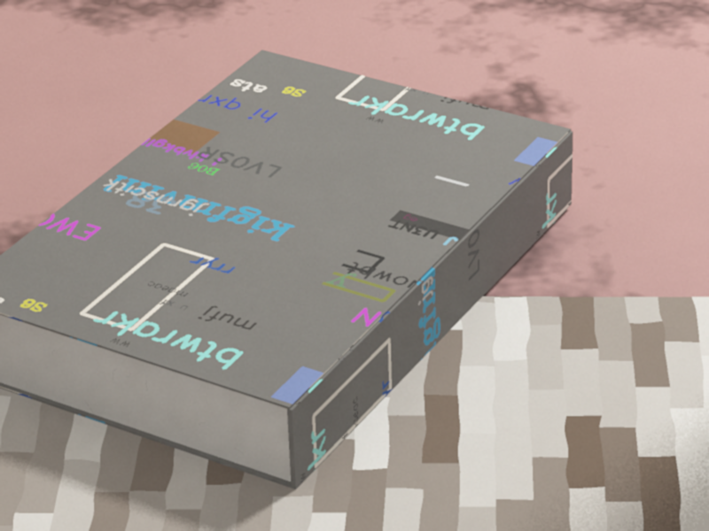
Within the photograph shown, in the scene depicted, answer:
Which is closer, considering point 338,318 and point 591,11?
point 338,318

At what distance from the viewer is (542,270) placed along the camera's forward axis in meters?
1.022

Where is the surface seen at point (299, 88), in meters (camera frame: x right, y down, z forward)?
(-0.023, -0.074, 1.076)

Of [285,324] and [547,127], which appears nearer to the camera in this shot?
[285,324]

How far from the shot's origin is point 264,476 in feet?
2.982

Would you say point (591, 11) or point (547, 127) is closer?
point (547, 127)

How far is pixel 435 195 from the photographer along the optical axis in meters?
1.000

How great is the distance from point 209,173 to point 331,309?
0.365 ft

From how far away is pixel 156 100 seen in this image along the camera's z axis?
3.769 ft

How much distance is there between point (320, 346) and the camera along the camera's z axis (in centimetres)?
91.5

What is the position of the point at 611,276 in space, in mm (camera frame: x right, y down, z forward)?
(102, 4, 1017)

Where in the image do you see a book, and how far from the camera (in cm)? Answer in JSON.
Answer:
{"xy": [275, 261], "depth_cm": 96.3}

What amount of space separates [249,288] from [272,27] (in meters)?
0.284

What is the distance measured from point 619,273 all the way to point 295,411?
0.188 meters

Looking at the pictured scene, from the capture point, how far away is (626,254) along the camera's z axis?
103.1cm

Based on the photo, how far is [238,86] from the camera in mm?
1079

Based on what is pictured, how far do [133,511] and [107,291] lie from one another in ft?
0.309

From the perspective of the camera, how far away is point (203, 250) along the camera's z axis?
3.187ft
